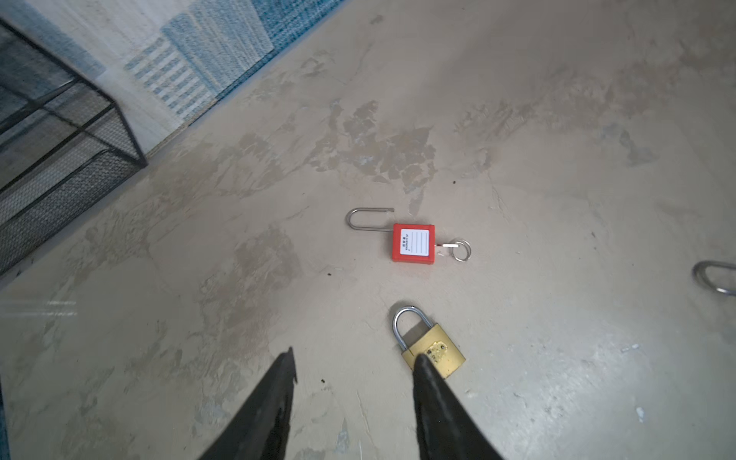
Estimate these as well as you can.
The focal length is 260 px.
Input: State whether the red padlock at pixel (412, 248) appears left or right of the gripper.
Output: right
Input: Is it a move to the right to line the TCP up with the brass padlock at pixel (435, 345)? Answer yes or no.
Output: yes
Input: would 30 centimeters of forward travel leave the gripper short of the brass padlock at pixel (435, 345)
Answer yes or no.
Output: no
Input: Question for the scene: gripper goes 38 centimeters ahead in its facing direction — is the red padlock at pixel (412, 248) still beyond it? Answer yes or no.
Output: no
